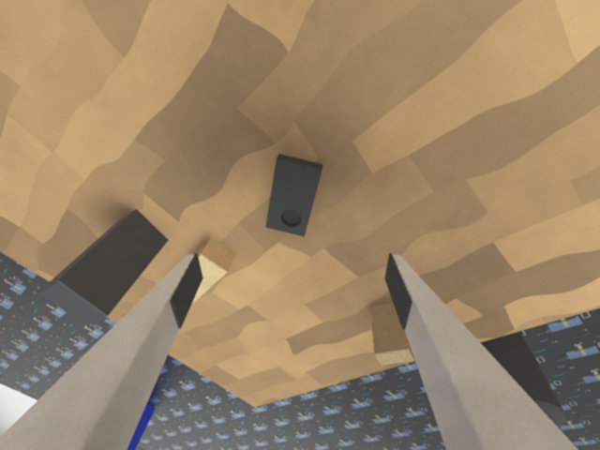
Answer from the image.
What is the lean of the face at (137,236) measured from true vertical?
0 degrees
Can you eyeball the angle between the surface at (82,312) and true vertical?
90 degrees
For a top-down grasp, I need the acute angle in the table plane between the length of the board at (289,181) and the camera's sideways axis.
79 degrees
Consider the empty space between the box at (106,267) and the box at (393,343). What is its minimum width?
199 mm
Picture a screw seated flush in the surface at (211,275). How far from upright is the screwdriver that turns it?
0 degrees
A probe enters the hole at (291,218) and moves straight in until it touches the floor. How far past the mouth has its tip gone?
6 mm
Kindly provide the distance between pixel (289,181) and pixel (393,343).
159 mm
